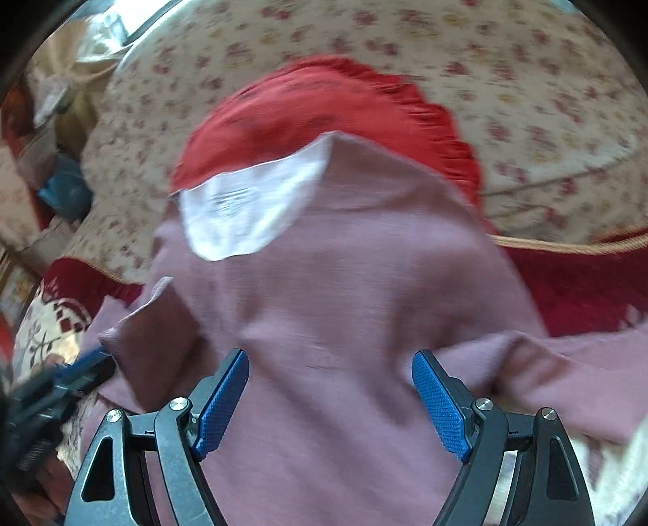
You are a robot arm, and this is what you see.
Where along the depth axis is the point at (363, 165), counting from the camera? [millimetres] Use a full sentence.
The point at (363, 165) sits 172 millimeters from the camera.
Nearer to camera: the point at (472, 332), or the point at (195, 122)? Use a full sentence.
From the camera's viewpoint, the closer of the point at (472, 332) and the point at (195, 122) is the point at (472, 332).
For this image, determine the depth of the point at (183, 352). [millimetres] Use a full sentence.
The point at (183, 352) is at a depth of 179 millimeters.
